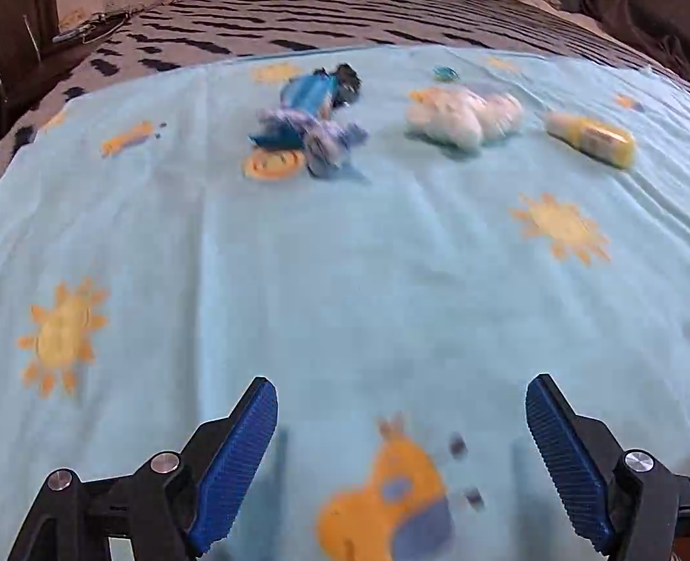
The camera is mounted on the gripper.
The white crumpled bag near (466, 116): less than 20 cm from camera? no
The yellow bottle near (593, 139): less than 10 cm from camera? no
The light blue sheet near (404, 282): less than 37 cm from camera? yes
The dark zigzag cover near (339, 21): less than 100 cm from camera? yes
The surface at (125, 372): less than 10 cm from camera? no
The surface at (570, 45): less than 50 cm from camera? no
